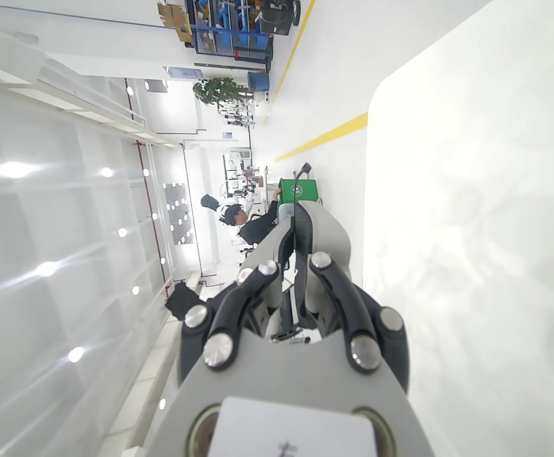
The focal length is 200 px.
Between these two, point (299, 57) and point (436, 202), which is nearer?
point (436, 202)

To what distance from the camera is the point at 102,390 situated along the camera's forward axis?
4140mm

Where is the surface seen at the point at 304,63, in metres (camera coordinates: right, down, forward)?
(0.142, -2.033, 2.609)

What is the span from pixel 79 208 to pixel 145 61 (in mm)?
3398

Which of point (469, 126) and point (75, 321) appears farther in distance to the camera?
point (75, 321)

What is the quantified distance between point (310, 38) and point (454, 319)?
3.097 meters

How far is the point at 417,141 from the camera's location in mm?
284

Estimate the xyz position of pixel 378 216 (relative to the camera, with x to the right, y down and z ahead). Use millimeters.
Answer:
(165, 5, 373)

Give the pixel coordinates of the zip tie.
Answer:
[306,168]

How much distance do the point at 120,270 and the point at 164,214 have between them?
2.270m

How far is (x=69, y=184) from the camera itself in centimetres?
402.0

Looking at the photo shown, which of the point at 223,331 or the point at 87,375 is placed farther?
the point at 87,375

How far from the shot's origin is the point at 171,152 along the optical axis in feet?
21.771

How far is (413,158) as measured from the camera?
291 mm

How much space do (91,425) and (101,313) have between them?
82.96 inches

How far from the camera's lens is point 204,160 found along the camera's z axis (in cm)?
681.9

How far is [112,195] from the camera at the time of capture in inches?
199.62

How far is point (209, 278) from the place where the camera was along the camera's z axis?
726.6 cm
